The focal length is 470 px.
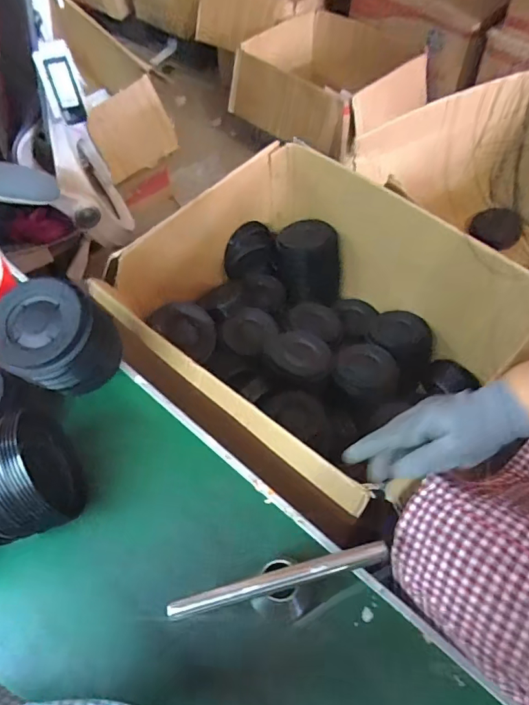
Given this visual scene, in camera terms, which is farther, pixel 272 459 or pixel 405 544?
pixel 272 459

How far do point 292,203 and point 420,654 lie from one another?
2.854ft

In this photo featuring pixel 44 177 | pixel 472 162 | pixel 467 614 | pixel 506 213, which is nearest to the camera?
pixel 467 614

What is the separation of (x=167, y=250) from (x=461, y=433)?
67.2cm

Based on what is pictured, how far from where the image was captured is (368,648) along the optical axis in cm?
41.5

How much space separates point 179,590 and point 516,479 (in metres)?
0.430

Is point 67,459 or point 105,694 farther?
point 67,459

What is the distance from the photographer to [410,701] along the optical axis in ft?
1.277

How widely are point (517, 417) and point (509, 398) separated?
1.9 cm

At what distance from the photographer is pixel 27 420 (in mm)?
481

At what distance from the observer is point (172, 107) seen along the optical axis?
244.6 centimetres

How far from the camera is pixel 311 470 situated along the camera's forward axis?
57.1 cm

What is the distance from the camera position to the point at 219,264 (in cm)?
104.6

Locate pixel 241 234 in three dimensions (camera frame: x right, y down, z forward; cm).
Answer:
(-5.0, -24.4, 103.7)

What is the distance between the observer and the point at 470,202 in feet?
4.238

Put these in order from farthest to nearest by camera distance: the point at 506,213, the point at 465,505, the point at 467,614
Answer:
the point at 506,213
the point at 465,505
the point at 467,614

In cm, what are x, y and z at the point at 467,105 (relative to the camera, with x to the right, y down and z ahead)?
(43.0, -51.2, 106.0)

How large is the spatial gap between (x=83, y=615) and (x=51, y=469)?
152 mm

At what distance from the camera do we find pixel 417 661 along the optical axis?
15.95 inches

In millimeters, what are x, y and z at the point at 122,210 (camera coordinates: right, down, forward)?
(-433, -418, 1485)

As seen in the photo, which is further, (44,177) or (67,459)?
(44,177)

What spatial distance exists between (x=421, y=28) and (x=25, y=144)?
6.277 feet

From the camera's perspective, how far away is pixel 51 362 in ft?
1.724
